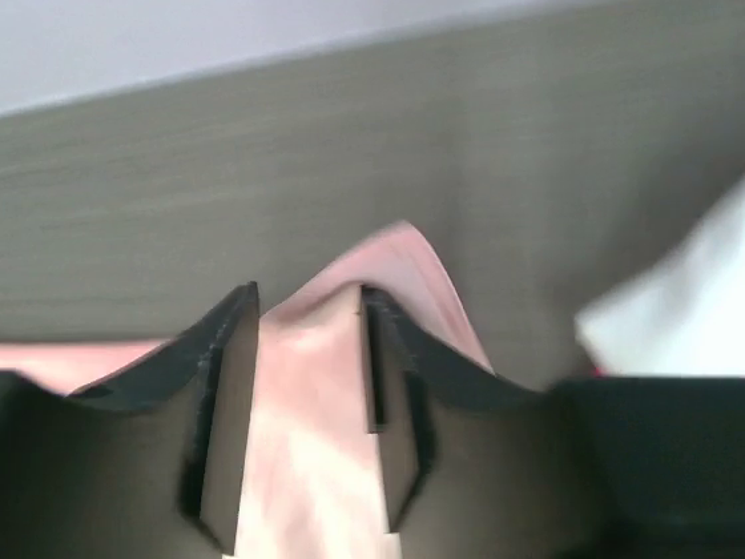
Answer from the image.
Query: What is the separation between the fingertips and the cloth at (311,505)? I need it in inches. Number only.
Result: 5.2
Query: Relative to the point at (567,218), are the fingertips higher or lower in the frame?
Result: lower
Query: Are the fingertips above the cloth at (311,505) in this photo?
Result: yes
